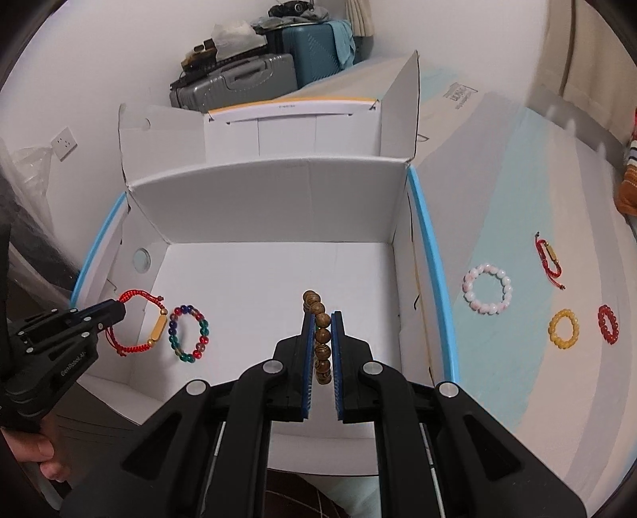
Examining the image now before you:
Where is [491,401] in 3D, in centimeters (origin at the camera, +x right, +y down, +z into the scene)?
(17.3, 14.7, 18.0)

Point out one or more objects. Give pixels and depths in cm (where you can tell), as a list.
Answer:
- red bead bracelet (608,324)
- multicoloured bracelet (189,332)
- striped bedsheet (517,378): 18.6 cm
- red cord bracelet (139,325)
- white-pink bead bracelet (487,288)
- gold tube (549,257)

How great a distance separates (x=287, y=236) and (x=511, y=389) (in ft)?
1.06

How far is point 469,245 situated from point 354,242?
0.16 meters

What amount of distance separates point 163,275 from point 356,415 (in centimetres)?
33.3

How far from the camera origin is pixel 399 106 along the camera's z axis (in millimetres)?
242

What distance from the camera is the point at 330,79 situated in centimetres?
70.2

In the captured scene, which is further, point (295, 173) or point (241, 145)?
point (241, 145)

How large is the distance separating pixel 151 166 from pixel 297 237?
0.792 feet

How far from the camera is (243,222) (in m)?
0.28

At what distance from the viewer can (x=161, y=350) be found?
0.23m

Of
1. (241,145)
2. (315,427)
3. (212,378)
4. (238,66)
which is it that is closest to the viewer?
(315,427)

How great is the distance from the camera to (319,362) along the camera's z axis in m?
0.12

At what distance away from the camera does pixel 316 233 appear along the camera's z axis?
0.958 feet

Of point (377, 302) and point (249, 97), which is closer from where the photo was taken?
point (377, 302)

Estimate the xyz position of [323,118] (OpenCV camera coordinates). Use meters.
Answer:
(-0.003, -0.253, 0.387)

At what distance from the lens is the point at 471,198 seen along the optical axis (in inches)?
13.73

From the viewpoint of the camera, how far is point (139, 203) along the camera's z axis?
24.9 cm
